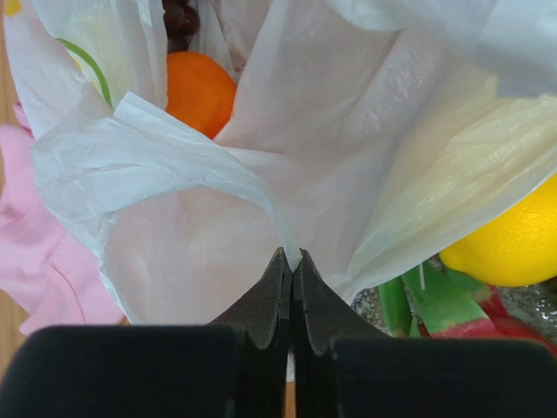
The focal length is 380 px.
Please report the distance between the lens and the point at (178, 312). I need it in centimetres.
About 19.3 centimetres.

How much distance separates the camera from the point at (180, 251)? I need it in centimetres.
20.8 centimetres or so.

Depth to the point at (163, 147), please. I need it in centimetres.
Approximately 13.2 centimetres.

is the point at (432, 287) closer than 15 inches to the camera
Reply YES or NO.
YES

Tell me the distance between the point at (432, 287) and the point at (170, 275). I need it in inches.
Just about 5.8 inches.

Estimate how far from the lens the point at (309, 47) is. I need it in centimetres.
I'd say 25.2 centimetres.

